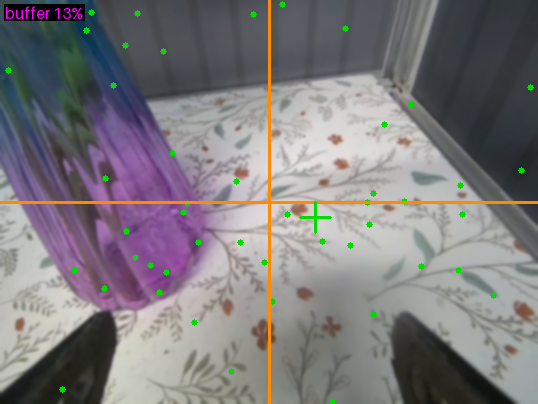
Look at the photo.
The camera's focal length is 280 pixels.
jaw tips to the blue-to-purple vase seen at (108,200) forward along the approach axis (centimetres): 6.7
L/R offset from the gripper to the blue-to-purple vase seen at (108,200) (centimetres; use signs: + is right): -7.5
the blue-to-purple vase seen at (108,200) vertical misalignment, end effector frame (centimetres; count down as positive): -0.4
